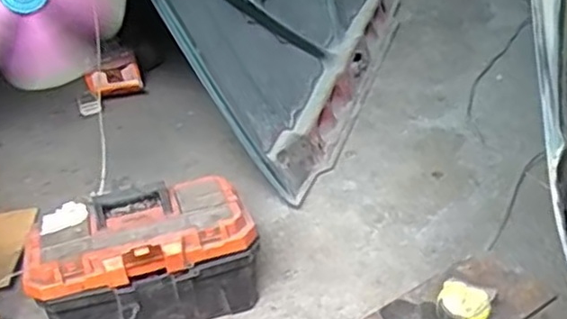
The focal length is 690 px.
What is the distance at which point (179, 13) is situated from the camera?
144.7 cm

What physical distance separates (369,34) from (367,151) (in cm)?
63.1

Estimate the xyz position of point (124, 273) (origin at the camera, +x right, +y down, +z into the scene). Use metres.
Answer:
(-0.263, 0.189, 1.147)

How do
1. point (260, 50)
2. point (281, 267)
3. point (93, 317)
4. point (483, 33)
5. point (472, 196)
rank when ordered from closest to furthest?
point (93, 317) < point (281, 267) < point (472, 196) < point (260, 50) < point (483, 33)

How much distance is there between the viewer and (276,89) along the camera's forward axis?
68.33 inches

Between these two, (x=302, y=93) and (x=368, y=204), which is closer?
(x=368, y=204)

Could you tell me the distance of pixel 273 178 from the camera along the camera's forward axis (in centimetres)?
155.4

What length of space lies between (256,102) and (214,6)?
23.7cm

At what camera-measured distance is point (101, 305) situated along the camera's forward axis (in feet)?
3.871

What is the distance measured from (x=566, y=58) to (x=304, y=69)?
137.5 cm

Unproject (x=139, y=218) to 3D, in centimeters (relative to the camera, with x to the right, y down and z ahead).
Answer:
(-26.0, 10.6, 125.1)

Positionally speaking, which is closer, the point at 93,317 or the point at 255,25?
the point at 93,317

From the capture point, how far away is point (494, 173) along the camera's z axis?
1625 millimetres

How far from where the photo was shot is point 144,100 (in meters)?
2.118

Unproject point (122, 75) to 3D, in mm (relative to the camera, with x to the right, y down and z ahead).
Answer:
(-495, -259, 2150)

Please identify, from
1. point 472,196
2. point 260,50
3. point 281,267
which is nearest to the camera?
point 281,267

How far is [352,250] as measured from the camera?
1.453m

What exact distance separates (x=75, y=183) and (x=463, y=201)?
955 millimetres

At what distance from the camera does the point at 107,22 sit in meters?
1.264

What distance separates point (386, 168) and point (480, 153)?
234 mm

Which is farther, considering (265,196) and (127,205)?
(265,196)

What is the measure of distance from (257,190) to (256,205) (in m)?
0.076

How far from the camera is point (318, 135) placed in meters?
1.761
